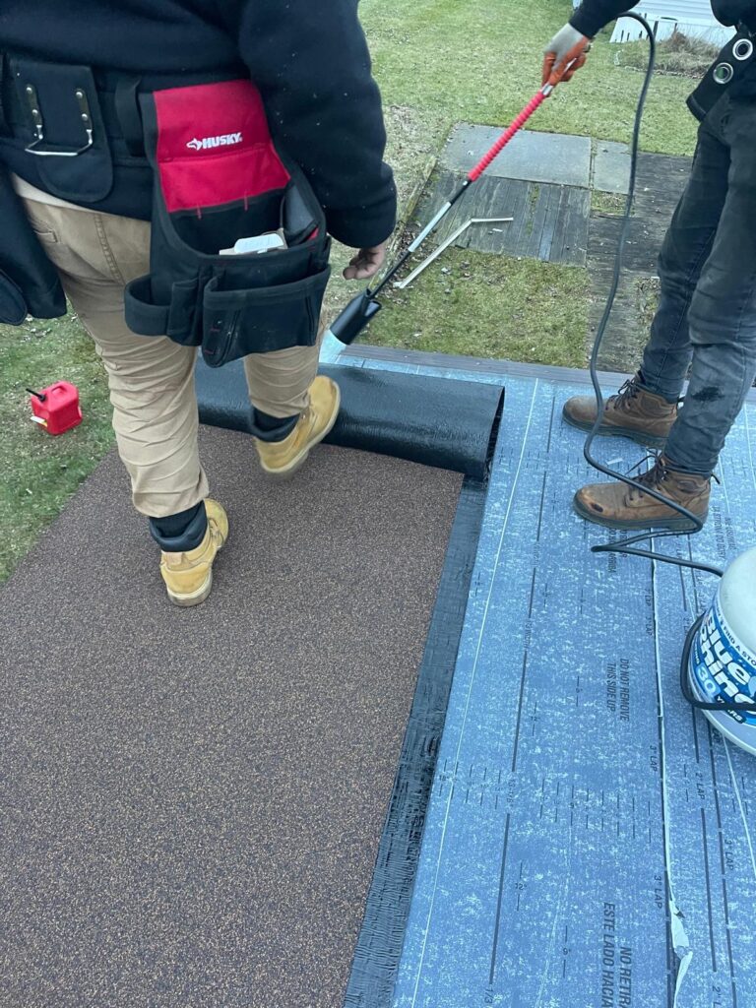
From the viewpoint of this photo, the yellow work boot near (196, 561) is 5.8 ft away.
Weighing the rolled black bitumen membrane against the tan work pant for camera distance, the nearer is the tan work pant.
The range offset of point (378, 226) beyond point (309, 122) is 0.7 ft.
Of the black tool pouch near (220, 214) and the brown leather work boot near (643, 505), the one farther from the camera is the brown leather work boot.
From the lens, point (99, 79) is about 4.2 ft away.
The vector from the tan work pant near (152, 359) to the yellow work boot near (196, 561) has a length of 1.4 ft.
The distance separating the rolled black bitumen membrane near (381, 412) and the brown leather work boot near (643, 505) is roughly 2.0 ft.
Point (450, 747) lies at roughly 5.3 ft from the camera.
